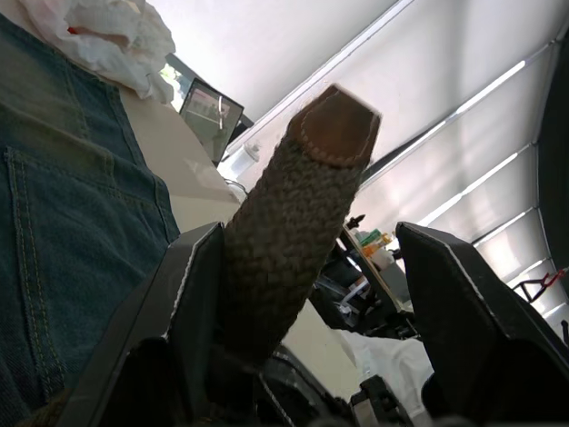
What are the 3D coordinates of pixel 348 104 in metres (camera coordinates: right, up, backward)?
(0.019, 0.032, -0.103)

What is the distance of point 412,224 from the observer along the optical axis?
0.300ft

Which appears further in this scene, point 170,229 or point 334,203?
point 170,229

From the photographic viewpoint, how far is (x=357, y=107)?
104 mm

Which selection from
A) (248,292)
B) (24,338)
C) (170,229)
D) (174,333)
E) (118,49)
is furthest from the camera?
(118,49)

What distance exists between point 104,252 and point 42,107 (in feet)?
0.518

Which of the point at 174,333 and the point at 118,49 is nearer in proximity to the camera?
the point at 174,333

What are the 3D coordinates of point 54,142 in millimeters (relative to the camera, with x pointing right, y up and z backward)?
(-196, 61, -299)

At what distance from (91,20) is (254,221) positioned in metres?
0.482

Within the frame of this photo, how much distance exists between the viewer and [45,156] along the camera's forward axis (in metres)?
0.277

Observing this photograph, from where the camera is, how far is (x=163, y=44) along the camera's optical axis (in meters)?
0.562

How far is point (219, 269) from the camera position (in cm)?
8.9

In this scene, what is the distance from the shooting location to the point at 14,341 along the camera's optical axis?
171 millimetres

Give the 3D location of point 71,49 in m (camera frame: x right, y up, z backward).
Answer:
(-0.257, 0.198, -0.420)

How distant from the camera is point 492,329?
0.061 m

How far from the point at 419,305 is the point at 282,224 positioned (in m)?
0.041

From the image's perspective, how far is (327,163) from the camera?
10.3 cm

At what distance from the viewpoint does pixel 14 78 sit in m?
0.310

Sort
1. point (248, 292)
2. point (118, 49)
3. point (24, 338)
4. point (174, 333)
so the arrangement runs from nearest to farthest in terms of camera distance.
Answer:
point (174, 333)
point (248, 292)
point (24, 338)
point (118, 49)

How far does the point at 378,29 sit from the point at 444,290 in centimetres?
160.6

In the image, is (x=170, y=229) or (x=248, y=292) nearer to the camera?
(x=248, y=292)

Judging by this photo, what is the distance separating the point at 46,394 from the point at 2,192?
0.131 metres

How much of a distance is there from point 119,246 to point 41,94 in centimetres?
17.3
